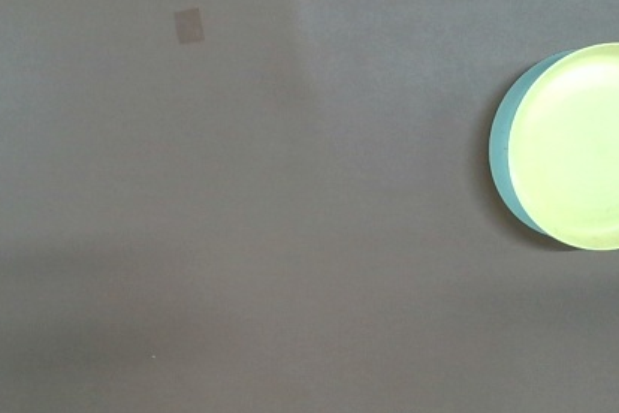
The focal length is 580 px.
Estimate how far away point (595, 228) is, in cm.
53.9
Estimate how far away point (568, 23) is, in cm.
53.3
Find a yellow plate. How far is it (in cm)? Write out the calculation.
Position in the image: (609, 136)
Endpoints: (610, 44), (610, 249)
Size in the image = 249 - 44 = 205 px
Real size ≈ 18.5 cm
Distance = focal length * real size / size in the image = 580 * 18.5 / 205 = 52.3 cm
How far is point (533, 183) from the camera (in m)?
0.538
